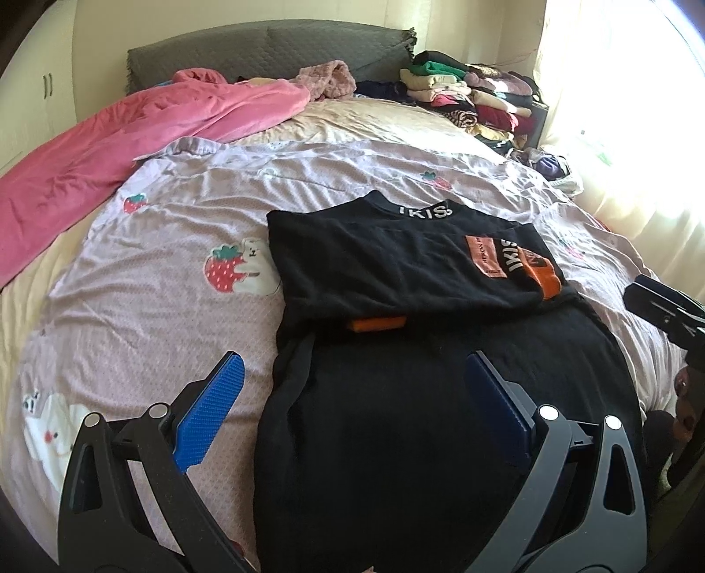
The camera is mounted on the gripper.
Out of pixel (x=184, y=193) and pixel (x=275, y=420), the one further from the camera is pixel (x=184, y=193).
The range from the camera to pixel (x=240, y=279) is 260 millimetres.
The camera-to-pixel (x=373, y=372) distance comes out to 194 millimetres.
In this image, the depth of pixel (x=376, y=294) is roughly 234 millimetres.
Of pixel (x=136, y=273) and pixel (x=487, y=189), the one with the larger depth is pixel (x=487, y=189).
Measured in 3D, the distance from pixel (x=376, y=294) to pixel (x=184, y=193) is 375 millimetres.
